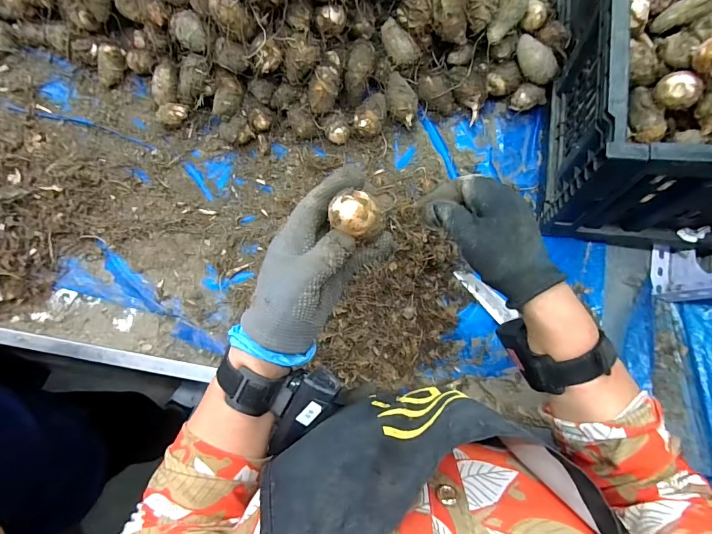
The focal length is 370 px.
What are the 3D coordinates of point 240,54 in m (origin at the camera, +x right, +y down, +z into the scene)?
(-0.151, -0.280, 0.490)

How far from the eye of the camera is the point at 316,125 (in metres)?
0.547

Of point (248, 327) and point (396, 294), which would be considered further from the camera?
point (396, 294)

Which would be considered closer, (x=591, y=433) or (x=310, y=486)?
(x=310, y=486)

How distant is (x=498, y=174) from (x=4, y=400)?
77.6cm

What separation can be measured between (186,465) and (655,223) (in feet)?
1.910

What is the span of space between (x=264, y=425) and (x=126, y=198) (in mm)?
425

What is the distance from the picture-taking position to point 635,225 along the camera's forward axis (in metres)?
0.483

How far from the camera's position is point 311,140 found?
0.562m

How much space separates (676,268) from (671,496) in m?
0.387

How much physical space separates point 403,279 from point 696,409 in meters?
0.410

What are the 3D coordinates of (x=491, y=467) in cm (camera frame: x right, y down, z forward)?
(8.9, 13.1, 24.4)

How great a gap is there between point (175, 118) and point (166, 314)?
0.294 meters

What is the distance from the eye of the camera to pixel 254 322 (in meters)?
0.291

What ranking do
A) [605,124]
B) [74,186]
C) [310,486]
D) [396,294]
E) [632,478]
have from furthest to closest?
[74,186] > [396,294] > [605,124] > [632,478] > [310,486]

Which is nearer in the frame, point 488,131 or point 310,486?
point 310,486

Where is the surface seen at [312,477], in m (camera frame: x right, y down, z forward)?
(-0.027, 0.133, 0.236)

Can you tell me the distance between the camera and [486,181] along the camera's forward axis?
32.1cm

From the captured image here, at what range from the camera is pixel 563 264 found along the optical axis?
0.533 m

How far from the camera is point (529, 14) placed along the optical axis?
1.705 ft

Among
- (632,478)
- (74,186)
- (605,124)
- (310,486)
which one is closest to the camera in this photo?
(310,486)

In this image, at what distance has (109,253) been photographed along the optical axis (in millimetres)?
535

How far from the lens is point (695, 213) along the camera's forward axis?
440mm
